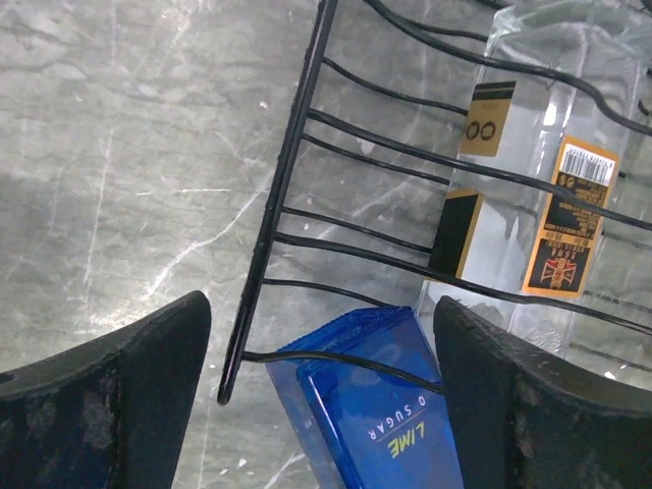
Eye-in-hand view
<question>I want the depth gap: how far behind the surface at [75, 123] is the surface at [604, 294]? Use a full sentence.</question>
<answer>The depth offset of the surface at [604, 294] relative to the surface at [75, 123] is 6.5 cm.</answer>
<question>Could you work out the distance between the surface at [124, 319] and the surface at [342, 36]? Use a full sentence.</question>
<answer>The estimated distance from the surface at [342, 36] to the surface at [124, 319] is 20.8 cm.</answer>
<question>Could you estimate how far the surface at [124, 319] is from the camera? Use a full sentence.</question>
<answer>In camera coordinates, the surface at [124, 319] has a depth of 26.3 cm.</answer>
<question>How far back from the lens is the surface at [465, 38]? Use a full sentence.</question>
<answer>From the lens, the surface at [465, 38] is about 26.0 cm away.</answer>
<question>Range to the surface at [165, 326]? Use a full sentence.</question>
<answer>Looking through the camera, the surface at [165, 326] is about 10.9 cm away.</answer>
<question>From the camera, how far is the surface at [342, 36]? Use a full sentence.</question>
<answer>The distance between the lens and the surface at [342, 36] is 25.0 cm.</answer>
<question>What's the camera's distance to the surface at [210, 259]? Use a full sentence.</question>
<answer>The image puts the surface at [210, 259] at a depth of 26.3 cm.</answer>
